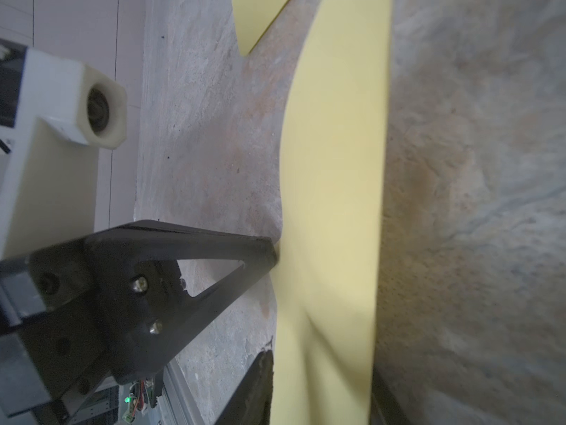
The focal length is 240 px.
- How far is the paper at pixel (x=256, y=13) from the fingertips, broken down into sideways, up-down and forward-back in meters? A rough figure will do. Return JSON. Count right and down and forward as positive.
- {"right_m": -0.04, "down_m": -0.13, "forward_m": 0.13}
